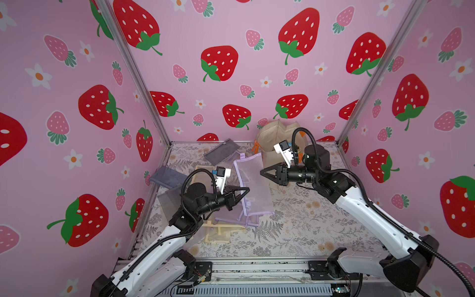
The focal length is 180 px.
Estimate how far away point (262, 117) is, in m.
1.133
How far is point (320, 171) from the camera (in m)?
0.529
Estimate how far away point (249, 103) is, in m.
1.054
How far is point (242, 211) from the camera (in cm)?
89.6
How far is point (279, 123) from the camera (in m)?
1.020
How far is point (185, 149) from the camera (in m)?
1.205
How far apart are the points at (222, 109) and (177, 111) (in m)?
0.270
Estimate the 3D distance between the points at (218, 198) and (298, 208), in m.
0.503
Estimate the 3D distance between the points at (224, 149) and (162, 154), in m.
0.432
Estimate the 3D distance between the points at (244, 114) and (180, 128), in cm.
43.2
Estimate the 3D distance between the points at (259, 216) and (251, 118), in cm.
59.1
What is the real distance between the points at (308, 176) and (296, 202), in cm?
42.5
